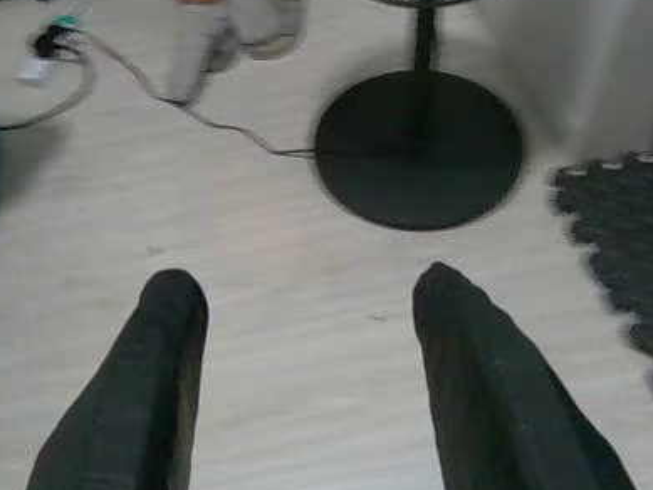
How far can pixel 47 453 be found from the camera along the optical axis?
71 millimetres

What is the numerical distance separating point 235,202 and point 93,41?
1.742 feet

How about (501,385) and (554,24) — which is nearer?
(501,385)

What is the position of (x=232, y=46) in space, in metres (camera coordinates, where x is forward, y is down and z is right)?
(1.226, -0.369, -0.175)

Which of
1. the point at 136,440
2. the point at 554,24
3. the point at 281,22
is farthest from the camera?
the point at 281,22

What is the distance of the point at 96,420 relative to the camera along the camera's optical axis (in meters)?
0.07

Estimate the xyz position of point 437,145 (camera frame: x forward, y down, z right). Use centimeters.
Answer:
(103.9, -15.1, 16.5)

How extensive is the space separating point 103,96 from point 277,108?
0.33 metres

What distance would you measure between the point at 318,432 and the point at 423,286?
0.74m

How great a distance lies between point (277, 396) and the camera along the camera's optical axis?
861 millimetres

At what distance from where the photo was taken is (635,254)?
3.048ft

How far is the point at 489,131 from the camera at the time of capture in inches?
41.17

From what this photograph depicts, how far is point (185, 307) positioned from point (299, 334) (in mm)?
822

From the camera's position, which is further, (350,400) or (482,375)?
(350,400)

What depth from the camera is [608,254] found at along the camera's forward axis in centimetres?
93.2

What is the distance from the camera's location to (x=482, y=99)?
3.555 feet

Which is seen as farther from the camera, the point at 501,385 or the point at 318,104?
the point at 318,104

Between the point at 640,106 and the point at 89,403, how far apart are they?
97.6 cm

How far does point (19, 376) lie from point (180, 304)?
2.981 ft

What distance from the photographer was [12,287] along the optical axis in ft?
3.17

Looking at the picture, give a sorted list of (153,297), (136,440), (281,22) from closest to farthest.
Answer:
(136,440), (153,297), (281,22)

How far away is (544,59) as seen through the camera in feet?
3.38

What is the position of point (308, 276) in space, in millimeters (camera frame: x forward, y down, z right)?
(950, 43, -28)
